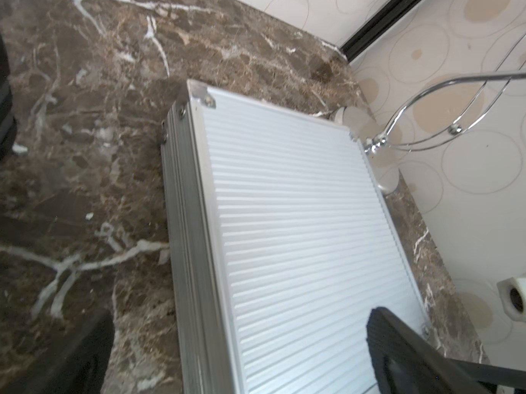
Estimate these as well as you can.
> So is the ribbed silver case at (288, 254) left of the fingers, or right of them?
For the ribbed silver case at (288, 254), it's right.
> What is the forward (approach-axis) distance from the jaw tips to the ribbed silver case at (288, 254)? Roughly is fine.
Around 6 cm to go.
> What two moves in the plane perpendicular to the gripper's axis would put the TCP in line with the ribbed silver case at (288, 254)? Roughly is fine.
It's 3 cm right and 3 cm down in the gripper's frame.
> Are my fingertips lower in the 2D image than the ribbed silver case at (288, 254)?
Yes.
